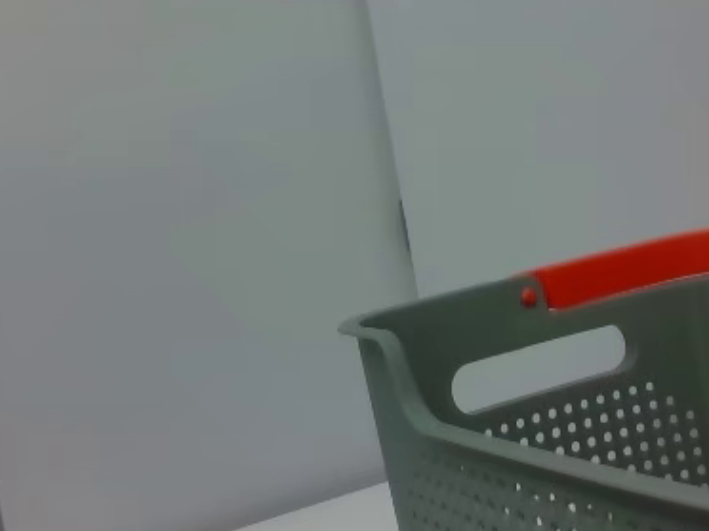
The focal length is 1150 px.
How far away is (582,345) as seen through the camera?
88.0 centimetres

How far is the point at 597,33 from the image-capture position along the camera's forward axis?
0.778 meters

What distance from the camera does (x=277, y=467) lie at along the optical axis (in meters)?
0.946

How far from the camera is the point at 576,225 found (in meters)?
0.824

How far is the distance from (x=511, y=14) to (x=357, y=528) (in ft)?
1.304

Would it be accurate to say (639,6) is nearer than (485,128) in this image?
Yes

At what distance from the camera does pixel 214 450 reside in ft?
3.037

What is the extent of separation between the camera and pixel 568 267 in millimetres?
620

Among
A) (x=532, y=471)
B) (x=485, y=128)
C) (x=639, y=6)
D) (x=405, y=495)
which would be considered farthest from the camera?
(x=485, y=128)

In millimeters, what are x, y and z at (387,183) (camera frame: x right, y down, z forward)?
(28, -69, 971)

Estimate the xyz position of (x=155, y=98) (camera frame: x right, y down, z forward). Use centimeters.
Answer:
(-15.6, -13.2, 89.5)

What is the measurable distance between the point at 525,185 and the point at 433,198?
0.105 metres

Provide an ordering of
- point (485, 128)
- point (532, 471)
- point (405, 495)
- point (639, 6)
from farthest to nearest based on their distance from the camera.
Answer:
point (485, 128) > point (639, 6) > point (405, 495) > point (532, 471)

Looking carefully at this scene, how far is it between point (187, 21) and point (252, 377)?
0.952 ft

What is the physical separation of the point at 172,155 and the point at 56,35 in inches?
4.99

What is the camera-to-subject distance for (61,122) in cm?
87.0

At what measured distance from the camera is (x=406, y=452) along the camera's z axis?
0.504 metres

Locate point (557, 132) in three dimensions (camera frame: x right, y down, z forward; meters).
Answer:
(0.144, -0.095, 0.824)

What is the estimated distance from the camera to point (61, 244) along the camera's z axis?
0.875 meters

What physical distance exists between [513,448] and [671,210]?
0.382 meters

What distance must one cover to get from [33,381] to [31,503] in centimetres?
9.2

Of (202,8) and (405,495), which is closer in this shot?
(405,495)
